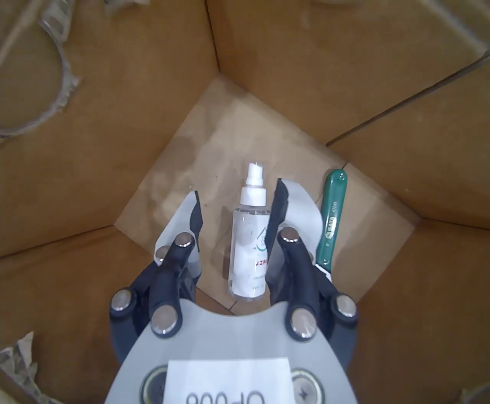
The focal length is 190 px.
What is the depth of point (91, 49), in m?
0.082
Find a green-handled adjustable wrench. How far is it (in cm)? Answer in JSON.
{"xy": [335, 184], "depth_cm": 19.5}
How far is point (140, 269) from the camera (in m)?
0.187
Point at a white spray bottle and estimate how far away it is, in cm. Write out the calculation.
Pixel: (250, 215)
Edges: (246, 299), (253, 163)
Span in the image = sqrt((253 - 246)^2 + (299 - 163)^2) = 136 px
True span: about 13.4 cm
Distance from the camera = focal length * true span / span in the image = 190 * 13.4 / 136 = 18.7 cm
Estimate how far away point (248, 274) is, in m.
0.176
